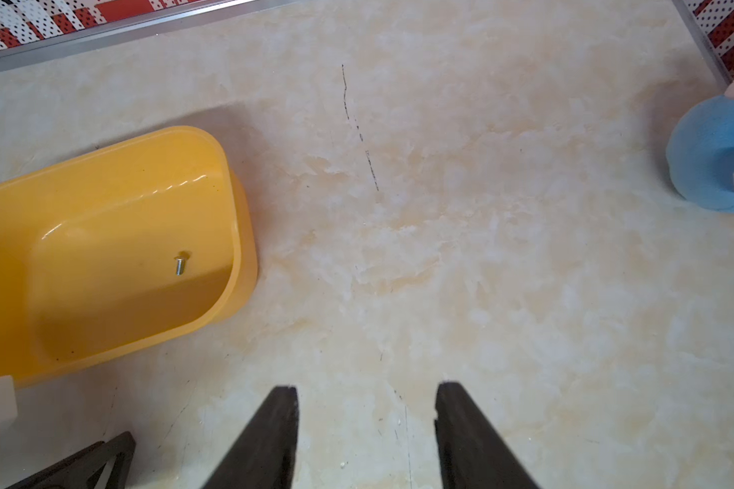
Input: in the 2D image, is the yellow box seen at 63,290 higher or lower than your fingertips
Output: Higher.
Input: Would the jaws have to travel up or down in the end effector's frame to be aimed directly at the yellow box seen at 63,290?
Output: Down.
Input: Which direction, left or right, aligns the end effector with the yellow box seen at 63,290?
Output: Left.
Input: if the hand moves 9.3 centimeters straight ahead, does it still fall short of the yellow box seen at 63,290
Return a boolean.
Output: True
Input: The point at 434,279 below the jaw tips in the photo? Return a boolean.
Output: False.
